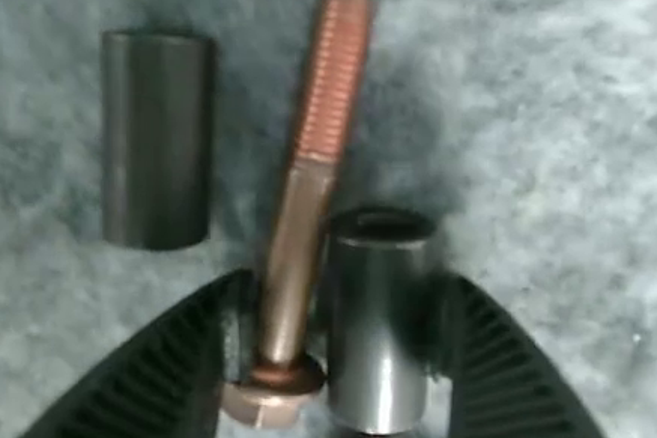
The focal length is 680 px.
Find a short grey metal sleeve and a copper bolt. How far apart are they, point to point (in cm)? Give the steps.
Short grey metal sleeve: pixel (155, 76), depth ≈ 10.2 cm
Copper bolt: pixel (286, 377), depth ≈ 11.4 cm
Gap in the image plane ≈ 5.3 cm
Depth gap = 11.4 - 10.2 = 1.2 cm
Straight-line distance = √(gap in the image plane² + depth gap²) = √(5.3² + 1.2²) = 5.4 cm
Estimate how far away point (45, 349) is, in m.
0.128
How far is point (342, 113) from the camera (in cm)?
10.9
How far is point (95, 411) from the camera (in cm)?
8.8
